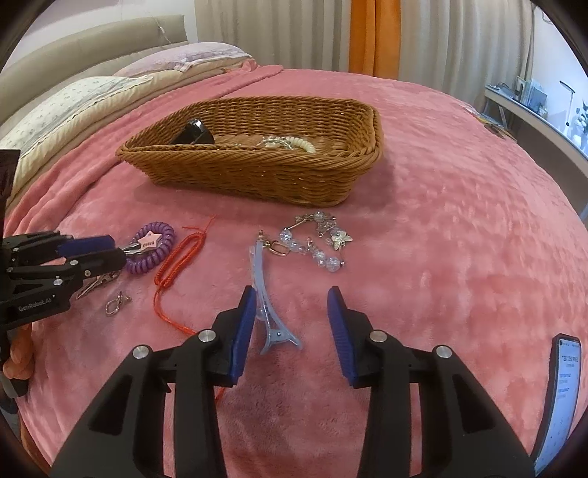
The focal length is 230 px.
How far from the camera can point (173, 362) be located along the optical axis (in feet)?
0.21

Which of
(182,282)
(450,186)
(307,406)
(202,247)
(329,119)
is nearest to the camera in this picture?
(307,406)

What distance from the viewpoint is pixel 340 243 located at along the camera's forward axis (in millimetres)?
164

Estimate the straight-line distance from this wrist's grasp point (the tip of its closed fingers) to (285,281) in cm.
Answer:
2.0

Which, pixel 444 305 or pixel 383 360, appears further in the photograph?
pixel 444 305

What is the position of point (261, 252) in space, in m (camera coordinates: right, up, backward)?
(-0.023, -0.009, -0.160)

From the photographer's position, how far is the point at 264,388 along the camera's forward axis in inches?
3.89

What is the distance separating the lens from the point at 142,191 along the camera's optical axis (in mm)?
228

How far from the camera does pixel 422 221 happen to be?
0.18 meters

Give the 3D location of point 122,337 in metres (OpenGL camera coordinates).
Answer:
(-0.118, -0.068, -0.112)

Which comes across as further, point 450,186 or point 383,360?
point 450,186

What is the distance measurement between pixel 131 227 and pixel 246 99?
235 millimetres

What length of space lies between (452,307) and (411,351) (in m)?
0.08

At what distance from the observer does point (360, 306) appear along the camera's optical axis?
130 millimetres

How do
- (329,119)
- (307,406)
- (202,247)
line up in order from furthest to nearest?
1. (329,119)
2. (202,247)
3. (307,406)

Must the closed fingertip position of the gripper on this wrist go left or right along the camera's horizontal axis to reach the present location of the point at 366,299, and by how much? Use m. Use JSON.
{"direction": "right", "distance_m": 0.045}

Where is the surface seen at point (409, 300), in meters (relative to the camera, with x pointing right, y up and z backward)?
(0.075, -0.040, -0.130)

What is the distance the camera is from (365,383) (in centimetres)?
6.3

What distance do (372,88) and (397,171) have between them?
661 mm

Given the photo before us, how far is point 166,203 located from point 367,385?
23.1cm

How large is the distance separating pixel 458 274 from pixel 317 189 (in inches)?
5.13

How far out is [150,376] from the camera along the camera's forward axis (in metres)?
0.06

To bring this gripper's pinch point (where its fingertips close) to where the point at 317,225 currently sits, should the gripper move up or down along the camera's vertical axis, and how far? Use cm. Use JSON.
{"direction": "up", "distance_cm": 4.7}

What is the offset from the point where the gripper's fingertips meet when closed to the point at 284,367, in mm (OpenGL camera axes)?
(-6, -31, 22)

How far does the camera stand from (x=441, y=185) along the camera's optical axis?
8.58 inches

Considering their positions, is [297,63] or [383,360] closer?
[383,360]

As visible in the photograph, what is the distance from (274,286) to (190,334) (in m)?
0.06
